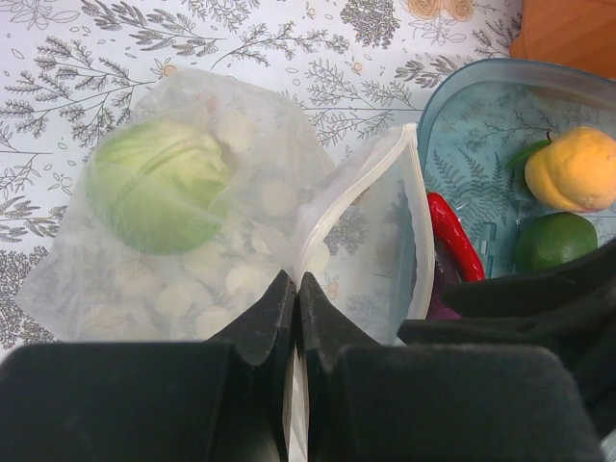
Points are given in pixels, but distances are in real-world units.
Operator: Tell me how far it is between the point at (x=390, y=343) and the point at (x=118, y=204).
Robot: Looks like 28cm.
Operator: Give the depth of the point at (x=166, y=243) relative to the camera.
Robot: The depth is 30cm.
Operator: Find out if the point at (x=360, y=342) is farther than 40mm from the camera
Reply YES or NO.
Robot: YES.
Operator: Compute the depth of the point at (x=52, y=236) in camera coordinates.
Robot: Roughly 30cm.
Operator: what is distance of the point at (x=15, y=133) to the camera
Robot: Depth: 30cm.
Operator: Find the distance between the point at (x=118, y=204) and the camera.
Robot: Approximately 28cm.
